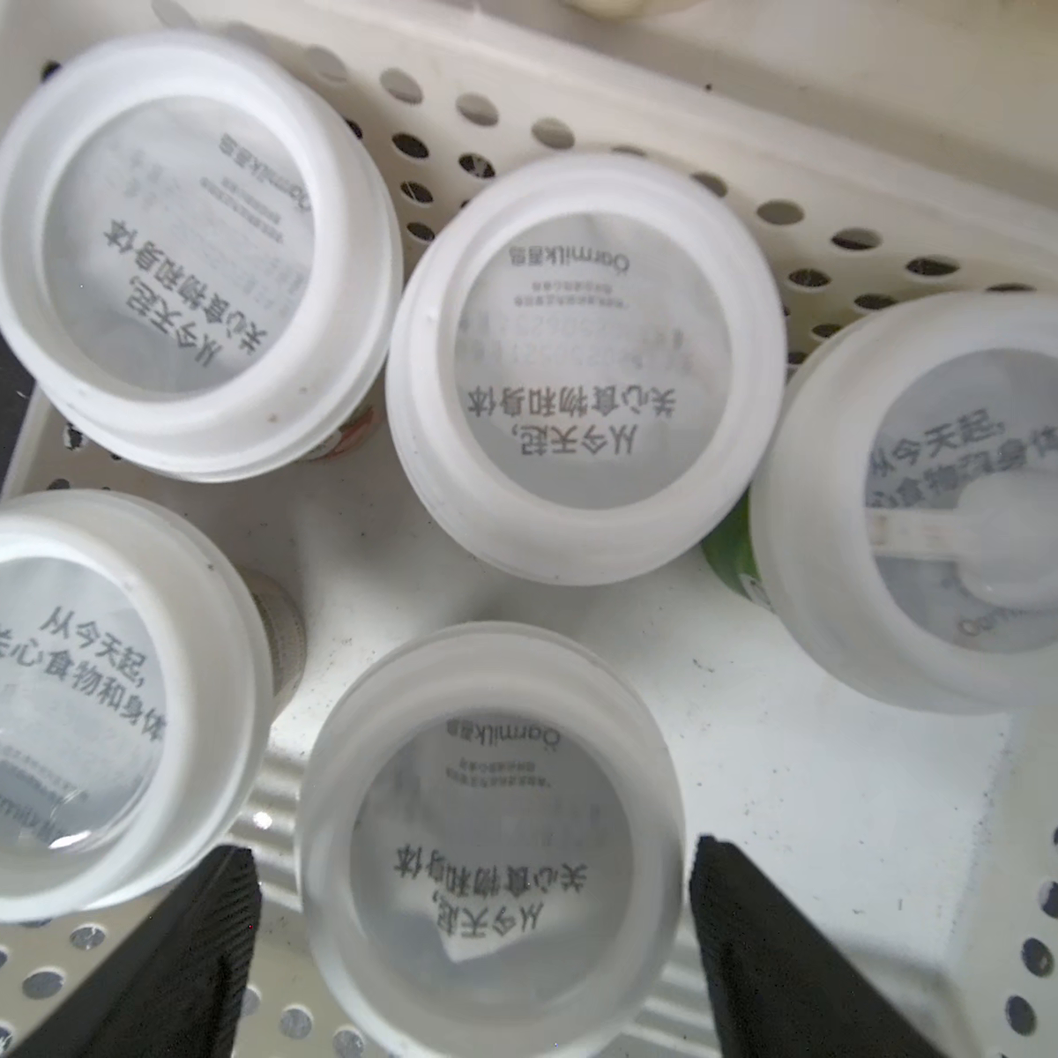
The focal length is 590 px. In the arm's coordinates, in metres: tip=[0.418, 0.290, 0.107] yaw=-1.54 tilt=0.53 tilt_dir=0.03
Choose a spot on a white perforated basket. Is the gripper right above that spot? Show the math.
White perforated basket: pixel (898, 813)
Where the gripper would land: (480, 865)
Offset right in the image ≈ 0.124 m
Offset up in the image ≈ -0.019 m (measured parallel to the ground, though from here the point appears above the landing spot)
Image right, in the arm's axes = (cos(yaw), sin(yaw)) = (cos(-1.54), sin(-1.54)) = (0.031, -1.000)
Image up, in the arm's axes = (-sin(yaw), cos(yaw)) = (1.000, 0.031)
Move = offset right × image right + offset up × image up = 0.124 × (0.031, -1.000) + (-0.019) × (1.000, 0.031) = (-0.015, -0.125) m
Target = tip + move = (0.418, 0.290) + (-0.015, -0.125) = (0.403, 0.165) m
Distance to move = √((-0.015)² + (-0.125)²) = 0.126 m
Lined up (within 0.02 m)? 0.126 ≥ 0.02, so no
